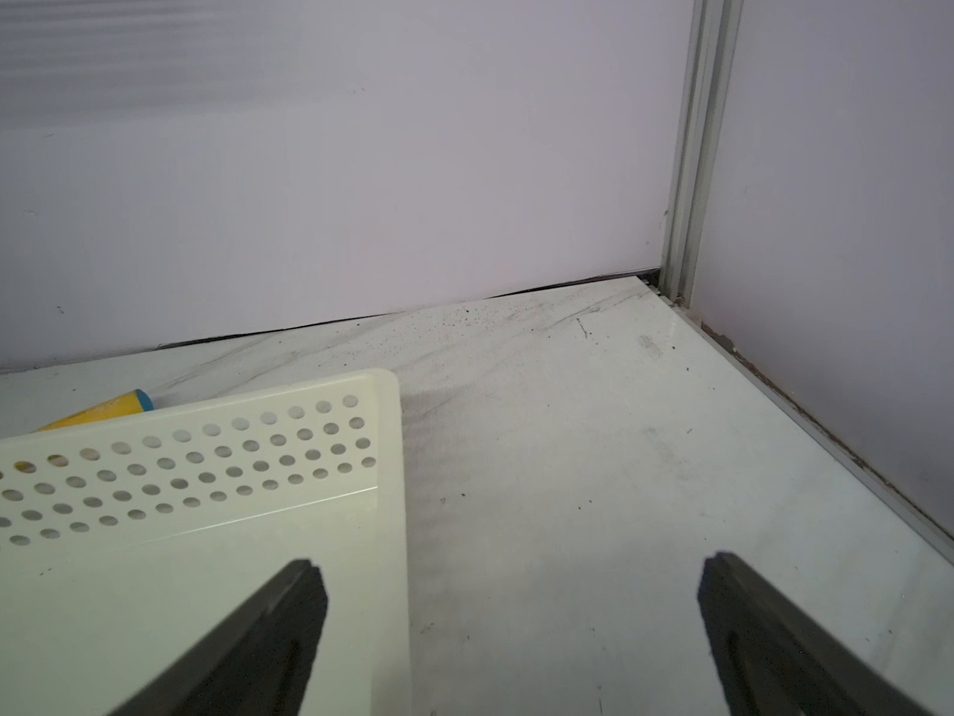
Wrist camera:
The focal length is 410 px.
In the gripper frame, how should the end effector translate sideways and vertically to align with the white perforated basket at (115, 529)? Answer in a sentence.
It's 9 in left and 4 in down.
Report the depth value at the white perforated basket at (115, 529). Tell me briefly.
Maybe 9 in.
